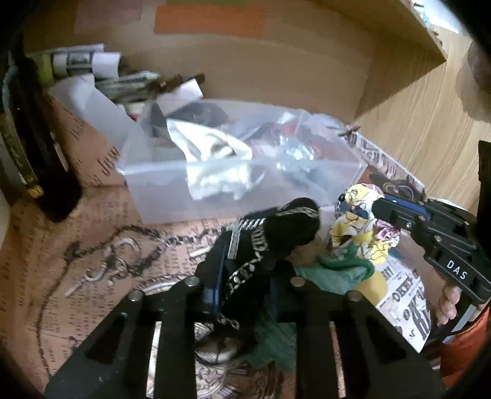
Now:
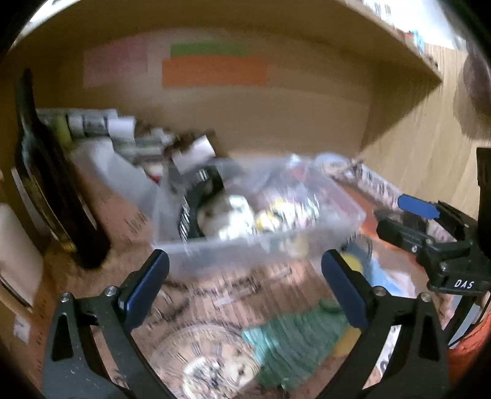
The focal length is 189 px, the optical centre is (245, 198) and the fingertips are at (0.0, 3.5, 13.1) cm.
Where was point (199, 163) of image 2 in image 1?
[184, 103]
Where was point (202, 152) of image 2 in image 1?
[188, 93]
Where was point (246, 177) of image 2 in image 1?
[235, 126]
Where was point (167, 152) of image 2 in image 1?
[151, 90]
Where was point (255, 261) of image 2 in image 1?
[240, 207]
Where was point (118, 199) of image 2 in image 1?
[92, 134]
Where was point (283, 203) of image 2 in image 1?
[273, 152]
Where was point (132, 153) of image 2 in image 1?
[114, 89]
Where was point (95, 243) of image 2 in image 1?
[64, 186]
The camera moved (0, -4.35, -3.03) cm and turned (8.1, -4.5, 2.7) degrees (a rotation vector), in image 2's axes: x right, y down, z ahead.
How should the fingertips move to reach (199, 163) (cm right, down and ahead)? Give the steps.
Same point in image 1: (184, 103)
Lens distortion: too large to triangulate
Depth ≈ 31.5 cm
Right of the camera ≈ -8.0 cm
Down from the camera ≈ -6.1 cm
Offset = (right, down, depth) − fingertips = (-8.0, -6.1, 31.5) − (0.0, 3.5, 13.1) = (-8.0, -9.6, 18.4) cm
Between the fingers? no
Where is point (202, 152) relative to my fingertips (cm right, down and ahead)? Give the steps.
Same point in image 1: (188, 93)
Lens distortion: too large to triangulate
Depth ≈ 31.4 cm
Right of the camera ≈ -7.5 cm
Down from the camera ≈ -7.9 cm
Offset = (right, down, depth) − fingertips = (-7.5, -7.9, 31.4) − (0.0, 3.5, 13.1) = (-7.5, -11.4, 18.3) cm
Between the fingers? no
